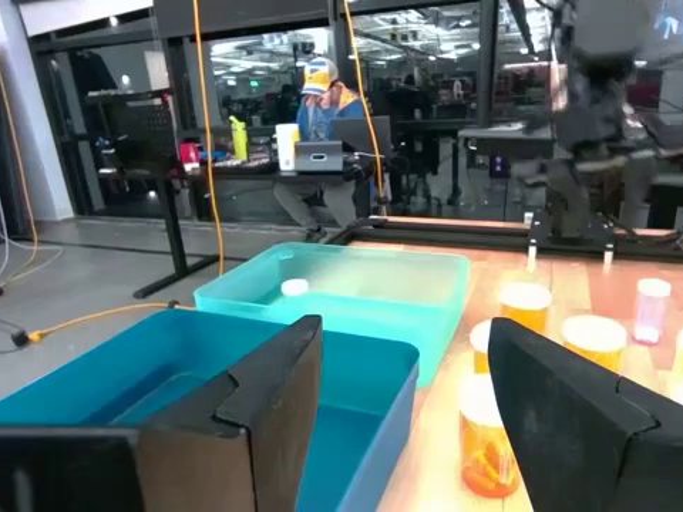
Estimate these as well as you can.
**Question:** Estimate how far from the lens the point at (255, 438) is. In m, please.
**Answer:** The camera is 0.06 meters from the point at (255, 438).

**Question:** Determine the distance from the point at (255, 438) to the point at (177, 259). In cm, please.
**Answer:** 325 centimeters

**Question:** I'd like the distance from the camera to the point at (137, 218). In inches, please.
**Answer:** 190 inches, roughly.

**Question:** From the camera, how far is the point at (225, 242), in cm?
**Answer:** It's 371 centimeters away.

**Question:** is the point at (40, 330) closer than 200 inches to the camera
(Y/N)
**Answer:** Y

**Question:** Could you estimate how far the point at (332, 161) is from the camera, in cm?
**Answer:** It's 217 centimeters away.

